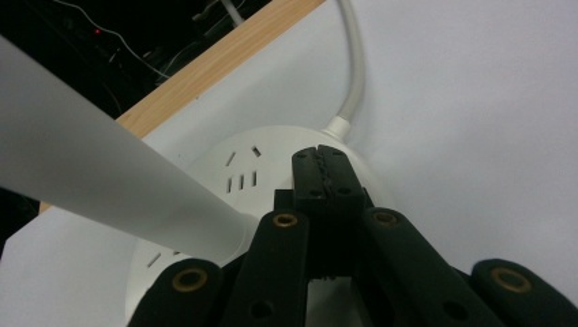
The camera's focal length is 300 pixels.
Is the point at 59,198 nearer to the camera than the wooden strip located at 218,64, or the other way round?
point at 59,198
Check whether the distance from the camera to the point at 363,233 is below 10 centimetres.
Yes
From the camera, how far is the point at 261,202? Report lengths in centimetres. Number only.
11.8
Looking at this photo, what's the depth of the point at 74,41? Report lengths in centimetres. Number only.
115.0
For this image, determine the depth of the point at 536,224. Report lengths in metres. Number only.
0.101
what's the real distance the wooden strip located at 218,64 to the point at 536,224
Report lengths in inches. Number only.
10.3
